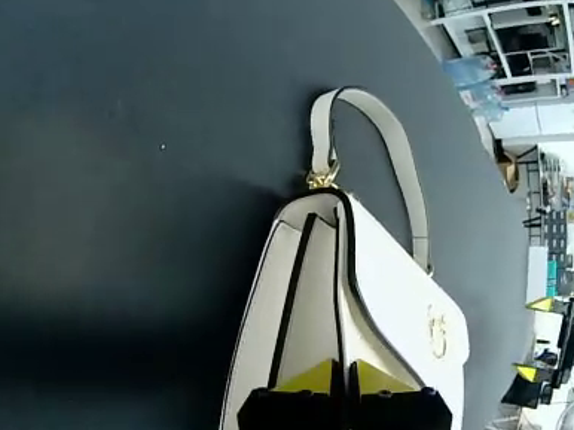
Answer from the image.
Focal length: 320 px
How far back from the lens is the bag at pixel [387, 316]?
I'd estimate 13.1 cm.
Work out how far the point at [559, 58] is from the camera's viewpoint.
I'd say 238.3 cm.
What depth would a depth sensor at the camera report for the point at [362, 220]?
14.4 cm, roughly.
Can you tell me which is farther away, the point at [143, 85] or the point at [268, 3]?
The point at [268, 3].
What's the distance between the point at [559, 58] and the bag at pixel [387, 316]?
Roughly 436.5 cm in a straight line.
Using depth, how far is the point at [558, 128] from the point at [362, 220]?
I get 503.1 cm.
